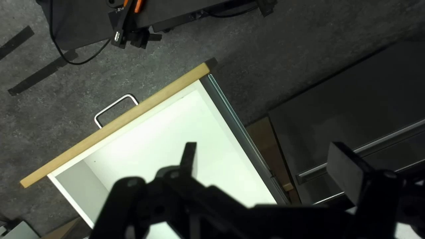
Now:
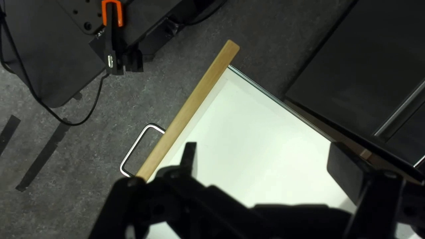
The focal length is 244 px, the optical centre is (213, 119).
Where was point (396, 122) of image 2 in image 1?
[316, 172]
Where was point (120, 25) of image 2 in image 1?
[136, 11]
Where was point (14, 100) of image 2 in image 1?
[35, 13]
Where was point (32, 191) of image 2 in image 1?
[21, 99]
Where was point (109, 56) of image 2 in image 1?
[117, 32]
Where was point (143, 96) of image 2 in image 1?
[149, 59]
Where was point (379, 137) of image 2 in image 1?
[300, 177]
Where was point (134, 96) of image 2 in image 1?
[141, 56]
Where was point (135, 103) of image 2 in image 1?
[140, 62]
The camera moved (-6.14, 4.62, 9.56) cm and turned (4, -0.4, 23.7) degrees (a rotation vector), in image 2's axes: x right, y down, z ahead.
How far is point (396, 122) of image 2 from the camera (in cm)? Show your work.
In image 1: (316, 172)
Lens distortion: small
With the camera's turn undone = (316, 172) rotated by (-4, 0.4, -23.7) degrees = (335, 143)
Shift in x = 335 - 396 = -61 px
Pixels from centre = 335 - 213 = 122 px
Depth = (focal length * move right - pixels from centre * move ahead) / shift = (244 * (-6.14) - 122 * 9.56) / (-61) = (-1498.16 - 1166.32) / (-61) = -2664.48 / (-61) = 43.7 cm
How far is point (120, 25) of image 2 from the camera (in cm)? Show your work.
In image 1: (136, 11)
Lens distortion: small
With the camera's turn undone = (136, 11) rotated by (-4, 0.4, -23.7) degrees = (107, 69)
Shift in y = 69 - 25 = 44 px
Pixels from centre = 69 - 119 = -50 px
Depth = (focal length * move down - pixels from centre * move ahead) / shift = (244 * 4.62 - (-50) * 9.56) / 44 = (1127.28 - (-478)) / 44 = 1605.28 / 44 = 36.5 cm
